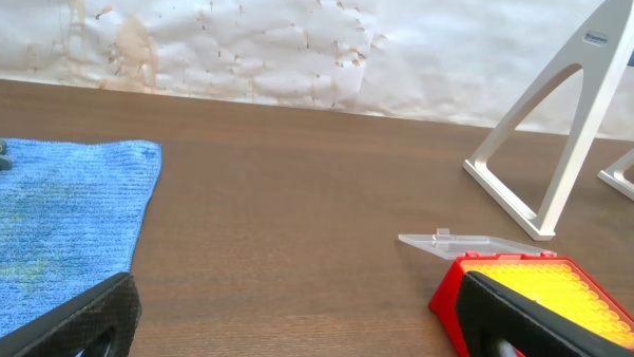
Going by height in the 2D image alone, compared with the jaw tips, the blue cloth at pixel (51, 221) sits higher.
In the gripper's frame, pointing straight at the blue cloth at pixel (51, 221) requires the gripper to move down.
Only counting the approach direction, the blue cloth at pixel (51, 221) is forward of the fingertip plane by 17 centimeters.
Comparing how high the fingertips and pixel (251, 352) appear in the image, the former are higher.
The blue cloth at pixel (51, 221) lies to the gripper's left.
